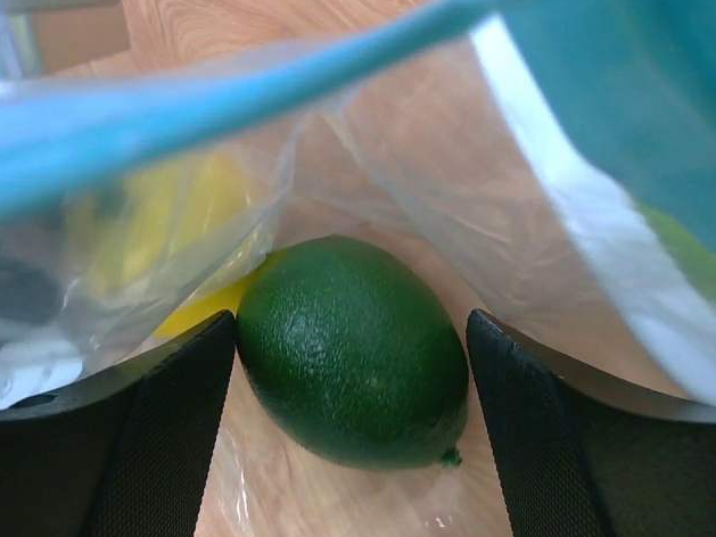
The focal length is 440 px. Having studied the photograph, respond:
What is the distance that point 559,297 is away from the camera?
0.517ft

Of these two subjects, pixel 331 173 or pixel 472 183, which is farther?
pixel 331 173

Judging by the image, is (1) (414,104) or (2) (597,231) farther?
(1) (414,104)

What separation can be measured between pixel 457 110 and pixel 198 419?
151 millimetres

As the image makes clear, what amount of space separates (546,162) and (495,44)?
57 mm

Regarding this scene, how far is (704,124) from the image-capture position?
0.152 m

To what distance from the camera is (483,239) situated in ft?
0.557

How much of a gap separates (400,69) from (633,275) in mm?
127

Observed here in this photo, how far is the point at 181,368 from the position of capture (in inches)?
4.09

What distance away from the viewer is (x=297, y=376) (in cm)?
12.8

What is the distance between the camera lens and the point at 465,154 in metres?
0.180

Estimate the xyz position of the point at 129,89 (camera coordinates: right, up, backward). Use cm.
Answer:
(-12.3, 9.6, -23.3)

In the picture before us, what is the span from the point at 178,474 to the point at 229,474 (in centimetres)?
10.0

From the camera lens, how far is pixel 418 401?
0.126m

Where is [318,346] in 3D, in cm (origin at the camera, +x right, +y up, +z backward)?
(-1.2, -2.2, -12.8)

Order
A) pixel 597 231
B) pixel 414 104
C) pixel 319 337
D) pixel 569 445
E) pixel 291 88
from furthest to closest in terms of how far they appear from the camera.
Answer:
pixel 291 88 > pixel 414 104 > pixel 597 231 > pixel 319 337 > pixel 569 445

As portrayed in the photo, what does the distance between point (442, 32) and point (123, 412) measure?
0.621 feet

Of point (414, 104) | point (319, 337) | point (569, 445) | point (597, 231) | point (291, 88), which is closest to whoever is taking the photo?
point (569, 445)

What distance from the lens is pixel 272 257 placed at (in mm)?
156

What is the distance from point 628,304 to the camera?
150 millimetres

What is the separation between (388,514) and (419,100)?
169 mm

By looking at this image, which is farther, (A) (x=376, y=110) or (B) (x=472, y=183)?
(A) (x=376, y=110)

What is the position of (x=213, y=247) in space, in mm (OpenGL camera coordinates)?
(-60, 9, -183)
